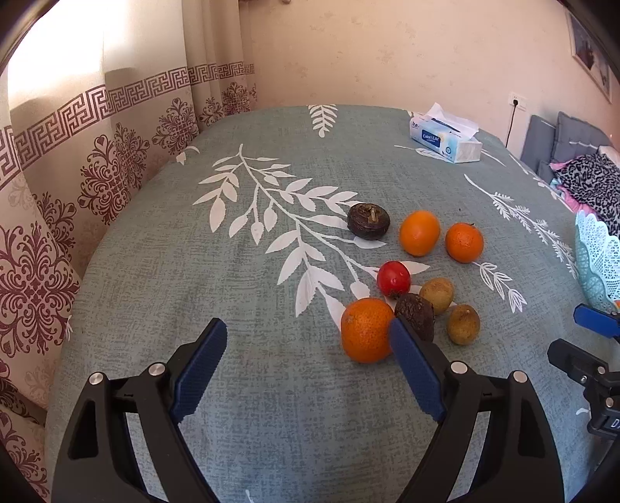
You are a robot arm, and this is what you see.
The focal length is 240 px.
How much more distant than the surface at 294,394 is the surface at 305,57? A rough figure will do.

About 686 millimeters

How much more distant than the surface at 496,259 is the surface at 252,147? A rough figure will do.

About 175 millimeters

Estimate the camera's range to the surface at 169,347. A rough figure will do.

About 133 millimeters

